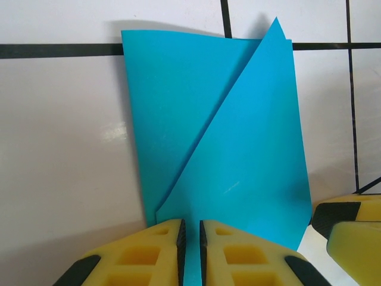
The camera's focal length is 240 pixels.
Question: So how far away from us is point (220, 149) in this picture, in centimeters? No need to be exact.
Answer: about 10 cm

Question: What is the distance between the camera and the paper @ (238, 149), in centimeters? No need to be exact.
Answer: about 11 cm

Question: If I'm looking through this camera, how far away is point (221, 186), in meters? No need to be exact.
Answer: about 0.10 m

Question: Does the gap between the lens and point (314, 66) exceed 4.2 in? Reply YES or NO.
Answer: YES

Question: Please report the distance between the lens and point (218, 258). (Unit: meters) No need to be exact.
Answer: about 0.06 m

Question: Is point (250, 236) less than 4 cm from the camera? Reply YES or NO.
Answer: NO

